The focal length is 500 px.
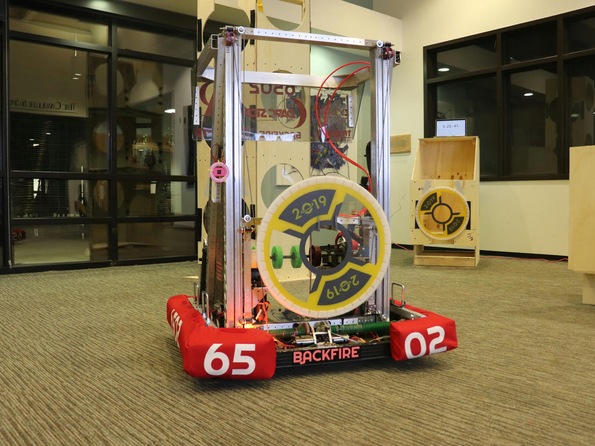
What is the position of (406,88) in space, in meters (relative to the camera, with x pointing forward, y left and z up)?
(6.30, -1.38, 1.70)

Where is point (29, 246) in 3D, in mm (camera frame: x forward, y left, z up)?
(4502, 2422, -212)

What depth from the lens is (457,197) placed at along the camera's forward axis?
4.67 meters

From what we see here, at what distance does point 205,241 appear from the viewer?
7.52 ft

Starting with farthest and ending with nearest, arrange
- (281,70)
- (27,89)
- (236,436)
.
(27,89), (281,70), (236,436)

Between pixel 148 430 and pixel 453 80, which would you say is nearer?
pixel 148 430

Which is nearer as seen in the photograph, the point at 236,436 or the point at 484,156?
the point at 236,436

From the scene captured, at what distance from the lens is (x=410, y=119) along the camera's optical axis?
6279 mm

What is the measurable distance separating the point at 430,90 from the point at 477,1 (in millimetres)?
1080

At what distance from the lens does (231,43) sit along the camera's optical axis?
1792 millimetres

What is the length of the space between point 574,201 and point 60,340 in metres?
2.80

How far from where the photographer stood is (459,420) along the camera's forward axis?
54.3 inches

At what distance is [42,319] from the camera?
104 inches

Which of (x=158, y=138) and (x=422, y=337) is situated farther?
(x=158, y=138)

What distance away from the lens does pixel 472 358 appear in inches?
75.8

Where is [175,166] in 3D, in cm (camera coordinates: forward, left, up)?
(536, 131, 61)

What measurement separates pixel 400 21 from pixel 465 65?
41.4 inches

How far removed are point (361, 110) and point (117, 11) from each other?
103 inches

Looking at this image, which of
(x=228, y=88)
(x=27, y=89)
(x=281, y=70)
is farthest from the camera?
(x=27, y=89)

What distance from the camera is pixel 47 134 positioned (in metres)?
4.59

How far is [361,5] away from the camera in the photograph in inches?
247

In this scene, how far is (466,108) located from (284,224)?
4.88m

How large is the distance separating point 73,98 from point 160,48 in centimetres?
107
